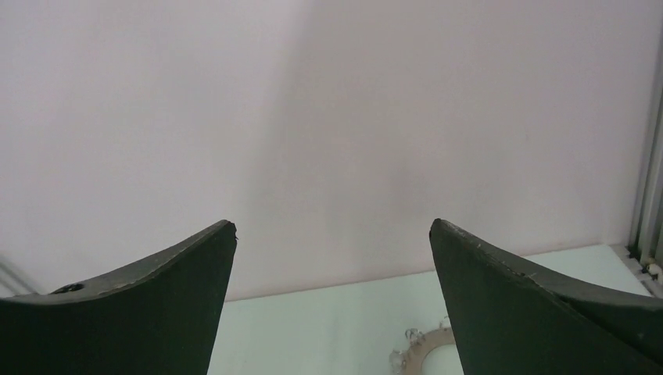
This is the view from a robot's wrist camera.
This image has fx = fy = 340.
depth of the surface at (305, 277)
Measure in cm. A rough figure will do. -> I'd estimate 64 cm.
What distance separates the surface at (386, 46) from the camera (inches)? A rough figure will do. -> About 16 in.
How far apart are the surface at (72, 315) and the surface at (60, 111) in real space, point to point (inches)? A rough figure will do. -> Estimated: 23 in.
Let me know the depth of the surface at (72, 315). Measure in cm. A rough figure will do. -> That's 6 cm.
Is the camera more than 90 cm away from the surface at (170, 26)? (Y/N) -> N
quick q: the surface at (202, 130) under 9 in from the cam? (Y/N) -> N
